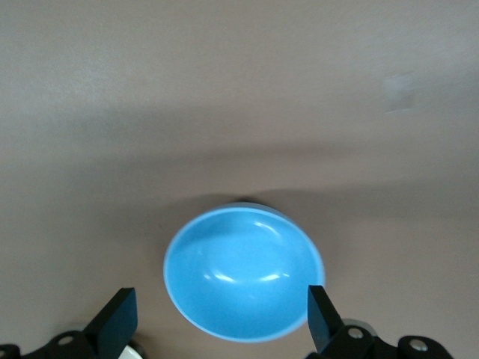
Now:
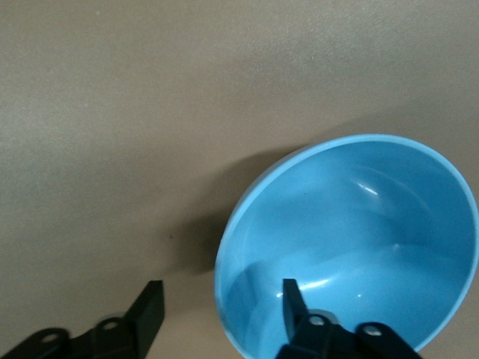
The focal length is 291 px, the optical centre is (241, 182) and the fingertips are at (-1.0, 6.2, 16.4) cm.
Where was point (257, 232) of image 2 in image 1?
[206, 238]
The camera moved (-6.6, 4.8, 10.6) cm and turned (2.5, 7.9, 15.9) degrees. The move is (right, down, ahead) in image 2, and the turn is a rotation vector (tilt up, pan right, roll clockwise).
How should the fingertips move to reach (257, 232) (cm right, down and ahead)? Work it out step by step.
In image 1: (206, 238)
Lens distortion: small
Corrected for the turn = (206, 238) rotated by (-2.5, -7.9, -15.9) degrees = (184, 266)
Parallax in x = 184 − 257 = -73 px
Pixels from centre = 184 − 241 = -57 px
Depth = (focal length × move right − pixels from centre × move ahead) / parallax = (291 × (-6.6) − (-57) × 10.6) / (-73) = (-1920.6 − (-604.2)) / (-73) = -1316.4 / (-73) = 18.0 cm
Right of the camera = (x − centre x) × depth / focal length = (257 − 241) × 18.0 / 291 = 1.0 cm
Down from the camera = (y − centre y) × depth / focal length = (232 − 182) × 18.0 / 291 = 3.1 cm
Offset = (right, down, depth) − fingertips = (1.0, 3.1, 18.0) − (-1.0, 6.2, 16.4) = (2.0, -3.1, 1.6) cm
Between the fingers? no
